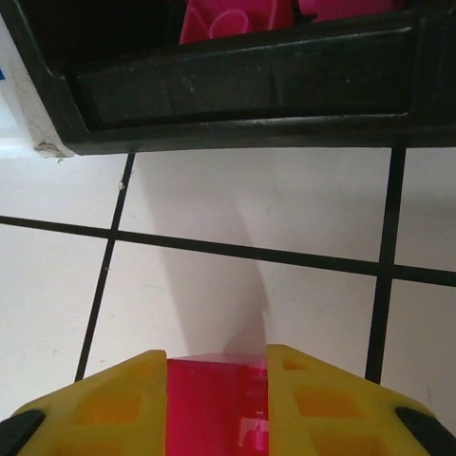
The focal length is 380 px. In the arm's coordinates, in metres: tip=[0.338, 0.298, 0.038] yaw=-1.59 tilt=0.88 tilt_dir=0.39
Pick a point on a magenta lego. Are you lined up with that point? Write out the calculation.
Magenta lego: pixel (217, 403)
Going straight down, the gripper lands at: (225, 369)
Gap right in the picture ≈ -0.002 m
Gap up in the picture ≈ -0.008 m
Picture right, in the arm's axes = (cos(yaw), sin(yaw)) = (cos(-1.59), sin(-1.59)) = (-0.019, -1.000)
Picture up, in the arm's axes = (-sin(yaw), cos(yaw)) = (1.000, -0.019)
Move = gap right * picture right + gap up * picture up = -0.002 * (-0.019, -1.000) + (-0.008) * (1.000, -0.019) = (-0.008, 0.002) m
Target = tip + move = (0.338, 0.298) + (-0.008, 0.002) = (0.330, 0.300) m
Length of the move = sqrt((-0.008)^2 + 0.002^2) = 0.008 m
Lined up (within 0.02 m)? 0.008 < 0.02, so yes
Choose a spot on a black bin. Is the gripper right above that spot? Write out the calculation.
Black bin: pixel (255, 86)
Going straight down, the gripper lands at: (225, 369)
Gap right in the picture ≈ 0.020 m
Gap up in the picture ≈ 0.066 m
Picture right, in the arm's axes = (cos(yaw), sin(yaw)) = (cos(-1.59), sin(-1.59)) = (-0.019, -1.000)
Picture up, in the arm's axes = (-sin(yaw), cos(yaw)) = (1.000, -0.019)
Move = gap right * picture right + gap up * picture up = 0.020 * (-0.019, -1.000) + 0.066 * (1.000, -0.019) = (0.066, -0.021) m
Target = tip + move = (0.338, 0.298) + (0.066, -0.021) = (0.404, 0.277) m
Length of the move = sqrt(0.066^2 + (-0.021)^2) = 0.069 m
Lined up (within 0.02 m)? 0.069 >= 0.02, so no
